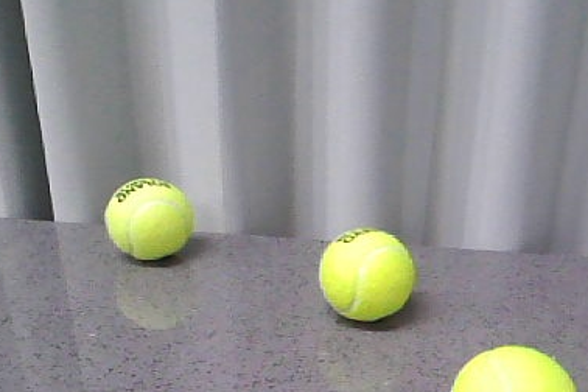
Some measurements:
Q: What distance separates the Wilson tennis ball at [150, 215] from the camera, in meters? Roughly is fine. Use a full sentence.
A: From the lens, the Wilson tennis ball at [150, 215] is about 0.60 m away.
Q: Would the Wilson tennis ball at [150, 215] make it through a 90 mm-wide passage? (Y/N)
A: Y
